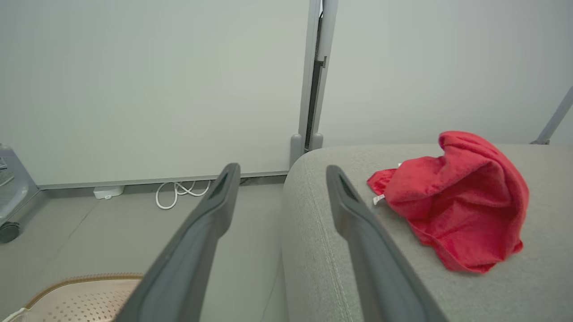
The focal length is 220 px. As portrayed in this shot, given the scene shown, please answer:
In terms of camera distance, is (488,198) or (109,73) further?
(109,73)

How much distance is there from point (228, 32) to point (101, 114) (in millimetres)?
458

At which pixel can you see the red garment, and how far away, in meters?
(466,201), 0.241 meters

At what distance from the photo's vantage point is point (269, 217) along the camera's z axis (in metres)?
0.782

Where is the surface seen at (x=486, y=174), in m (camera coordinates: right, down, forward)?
(0.212, 0.016, 0.222)

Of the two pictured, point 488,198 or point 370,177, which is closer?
point 488,198

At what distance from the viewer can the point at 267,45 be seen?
621 millimetres

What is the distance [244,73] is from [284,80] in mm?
123

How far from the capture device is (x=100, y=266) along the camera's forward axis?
23.44 inches

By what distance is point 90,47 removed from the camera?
55.1cm

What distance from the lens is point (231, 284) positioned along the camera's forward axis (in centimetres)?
57.9

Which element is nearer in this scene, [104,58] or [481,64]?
[104,58]

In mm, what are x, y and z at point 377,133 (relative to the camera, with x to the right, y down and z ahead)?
(357, -98, 843)

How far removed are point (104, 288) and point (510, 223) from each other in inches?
26.30

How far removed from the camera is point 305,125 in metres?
0.787

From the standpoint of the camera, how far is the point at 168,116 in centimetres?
68.5

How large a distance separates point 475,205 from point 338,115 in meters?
0.576

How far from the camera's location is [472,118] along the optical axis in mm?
851
